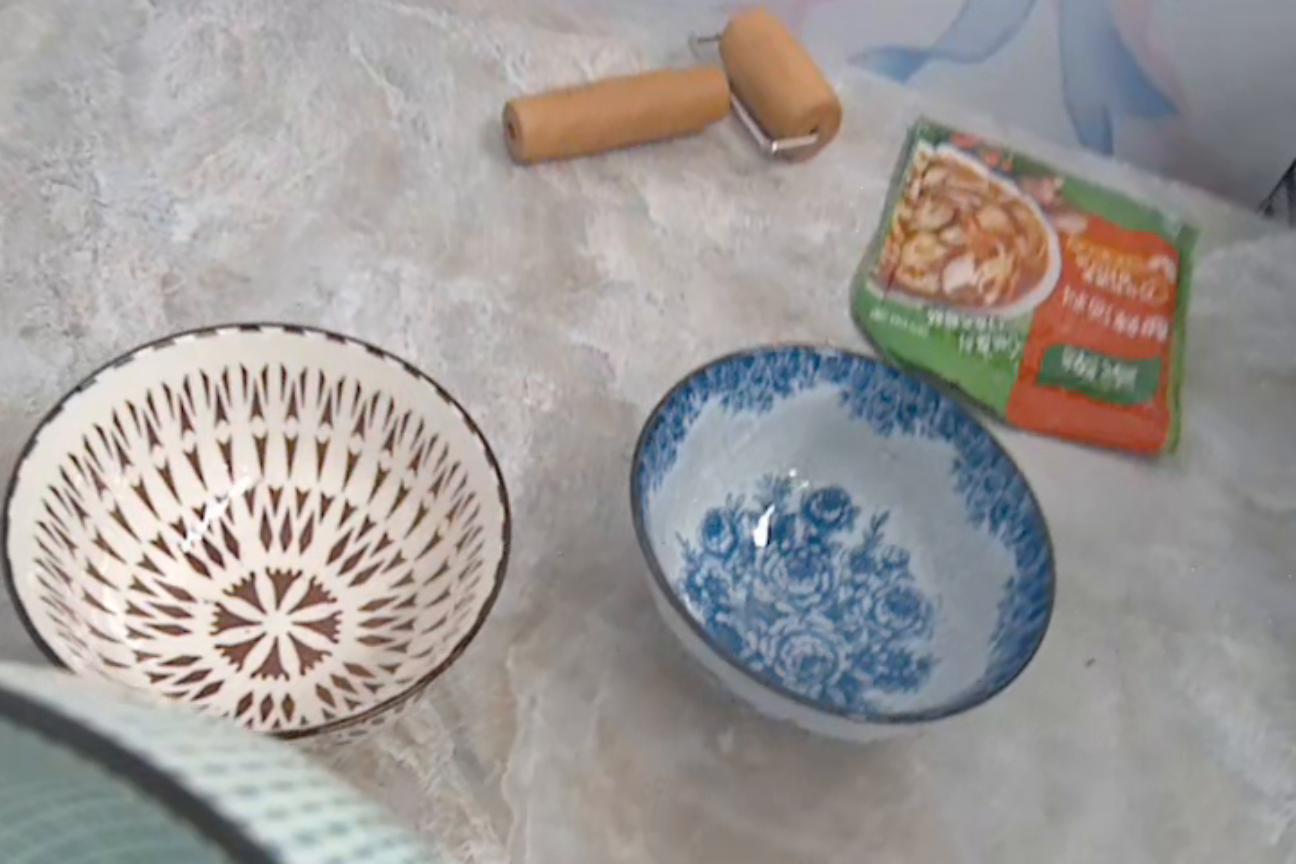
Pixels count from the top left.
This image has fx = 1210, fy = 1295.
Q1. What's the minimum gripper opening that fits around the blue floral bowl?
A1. Approximately 0.109 m.

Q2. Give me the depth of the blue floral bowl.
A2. Approximately 0.371 m.

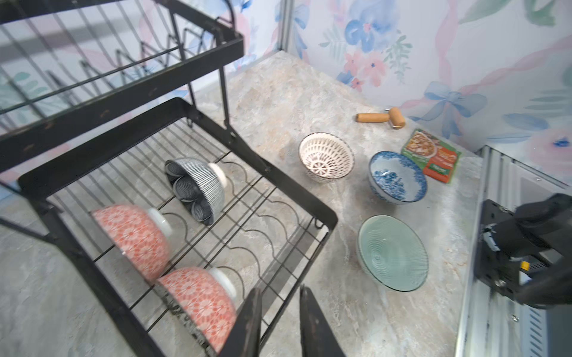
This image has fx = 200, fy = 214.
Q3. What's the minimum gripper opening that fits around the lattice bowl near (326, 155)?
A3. Approximately 0.100 m.

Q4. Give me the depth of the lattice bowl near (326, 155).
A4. Approximately 0.452 m.

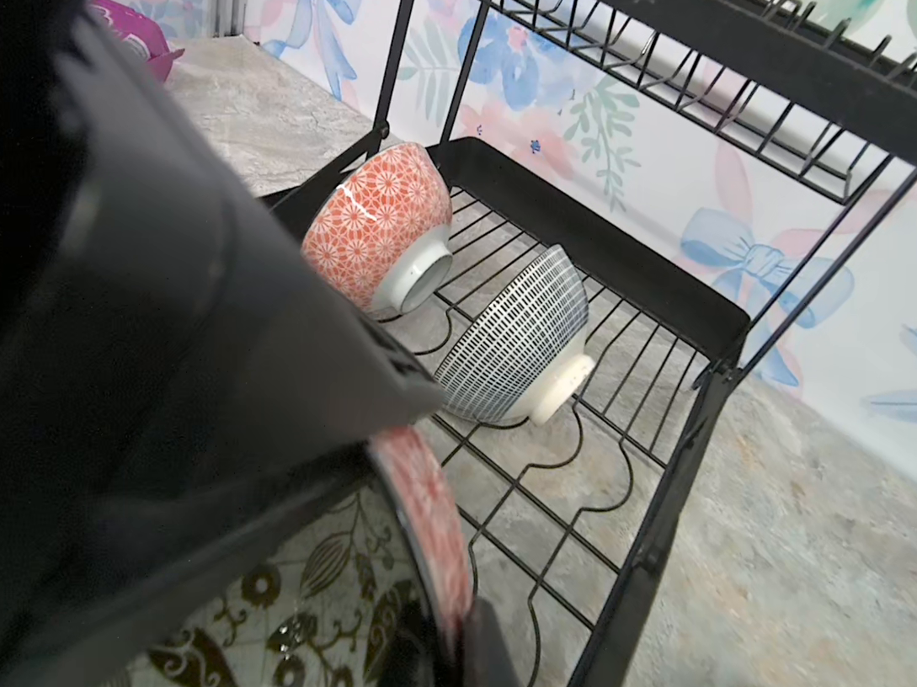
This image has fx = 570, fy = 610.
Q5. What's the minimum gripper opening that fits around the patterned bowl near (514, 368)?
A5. Approximately 0.094 m.

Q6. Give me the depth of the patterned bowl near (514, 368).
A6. Approximately 0.296 m.

